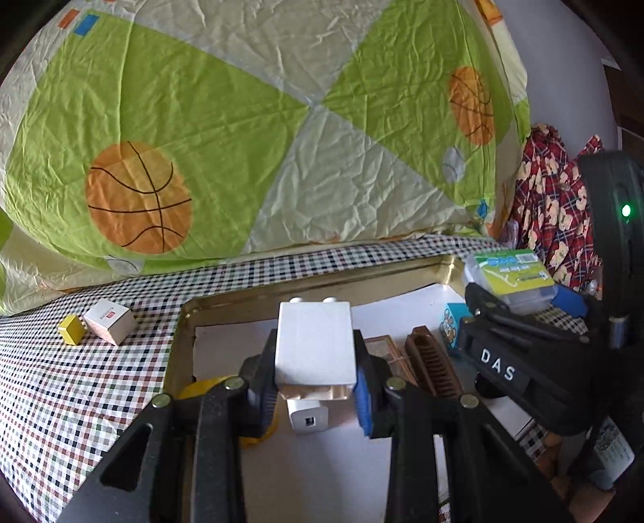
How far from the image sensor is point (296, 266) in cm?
34.2

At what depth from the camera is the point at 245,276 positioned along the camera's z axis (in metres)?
0.33

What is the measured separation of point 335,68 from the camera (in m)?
0.23

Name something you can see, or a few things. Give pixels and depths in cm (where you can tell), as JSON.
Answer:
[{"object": "yellow cube", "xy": [72, 329]}, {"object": "small white charger cube", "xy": [307, 418], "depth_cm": 13.1}, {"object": "small white carton", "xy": [109, 326], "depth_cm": 19.5}, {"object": "framed brown tile", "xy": [386, 349], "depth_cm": 18.2}, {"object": "gold-rimmed tray", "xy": [306, 283], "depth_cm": 22.5}, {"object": "basketball-print sheet", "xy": [241, 121], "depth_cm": 24.0}]

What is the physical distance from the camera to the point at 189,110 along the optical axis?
21.2 centimetres

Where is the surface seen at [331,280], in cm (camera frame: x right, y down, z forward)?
(1.6, 0.5, 23.2)

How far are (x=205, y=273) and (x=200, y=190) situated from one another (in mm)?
124

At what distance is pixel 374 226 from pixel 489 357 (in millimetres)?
300

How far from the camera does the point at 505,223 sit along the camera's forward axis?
488 mm

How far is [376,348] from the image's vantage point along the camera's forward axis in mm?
184

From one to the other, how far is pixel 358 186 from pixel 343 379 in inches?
11.60

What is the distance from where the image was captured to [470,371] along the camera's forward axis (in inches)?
6.47

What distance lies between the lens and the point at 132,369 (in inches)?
7.10

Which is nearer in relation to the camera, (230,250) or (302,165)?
(302,165)

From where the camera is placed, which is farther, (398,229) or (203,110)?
(398,229)

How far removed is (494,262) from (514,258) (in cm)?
2.2

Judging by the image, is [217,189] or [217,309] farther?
[217,189]

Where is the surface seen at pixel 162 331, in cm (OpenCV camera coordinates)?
(-16.9, 6.2, 23.1)
